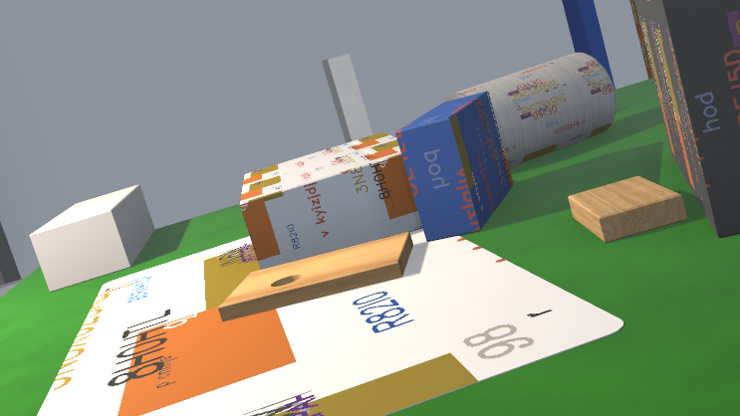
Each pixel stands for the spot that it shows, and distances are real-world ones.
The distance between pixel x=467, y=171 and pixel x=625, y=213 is 5 in.
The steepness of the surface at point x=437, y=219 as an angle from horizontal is 90 degrees.
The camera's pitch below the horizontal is 9 degrees.
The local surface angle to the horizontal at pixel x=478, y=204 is 89 degrees.
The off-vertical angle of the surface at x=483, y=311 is 90 degrees.
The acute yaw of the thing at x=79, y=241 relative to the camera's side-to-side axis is 82 degrees.
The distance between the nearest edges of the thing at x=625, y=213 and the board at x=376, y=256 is 4 in.
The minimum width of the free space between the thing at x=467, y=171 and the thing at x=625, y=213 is 2 in.
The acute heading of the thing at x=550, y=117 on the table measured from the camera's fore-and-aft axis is 67 degrees.
